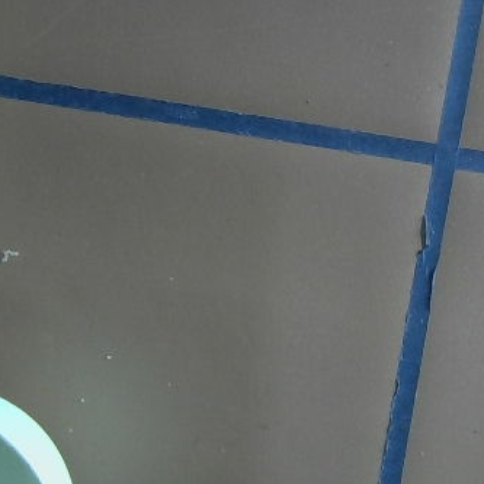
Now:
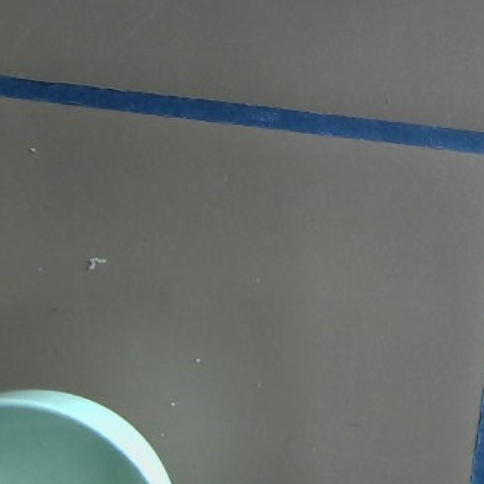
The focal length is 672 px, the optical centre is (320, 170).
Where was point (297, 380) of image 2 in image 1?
[207, 380]
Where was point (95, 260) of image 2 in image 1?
[8, 253]
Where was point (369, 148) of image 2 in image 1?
[288, 150]
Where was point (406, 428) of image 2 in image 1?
[315, 431]
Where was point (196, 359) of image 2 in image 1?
[107, 356]
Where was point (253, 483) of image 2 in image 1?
[160, 482]
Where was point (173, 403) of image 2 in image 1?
[82, 399]
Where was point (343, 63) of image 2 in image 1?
[264, 63]
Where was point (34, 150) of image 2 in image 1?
out of view
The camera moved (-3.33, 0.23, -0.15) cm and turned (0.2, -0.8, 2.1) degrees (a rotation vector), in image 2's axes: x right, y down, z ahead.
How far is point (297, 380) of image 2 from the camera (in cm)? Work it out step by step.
In image 1: (207, 380)
Lens distortion: small
With the camera's turn undone = (207, 380) rotated by (-0.2, 0.8, -2.1) degrees = (224, 386)
Parallax in x = 224 - 297 = -73 px
Pixels from centre = 224 - 320 = -96 px
Depth = (focal length × move right - pixels from centre × move ahead) / parallax = (672 × (-3.33) - (-96) × (-0.15)) / (-73) = (-2237.76 - 14.4) / (-73) = -2252.16 / (-73) = 30.9 cm
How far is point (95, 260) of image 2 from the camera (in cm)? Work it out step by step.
In image 1: (8, 253)
Lens distortion: small
With the camera's turn undone = (8, 253) rotated by (-0.2, 0.8, -2.1) degrees = (22, 266)
Parallax in x = 22 - 95 = -73 px
Pixels from centre = 22 - 320 = -298 px
Depth = (focal length × move right - pixels from centre × move ahead) / parallax = (672 × (-3.33) - (-298) × (-0.15)) / (-73) = (-2237.76 - 44.7) / (-73) = -2282.46 / (-73) = 31.3 cm
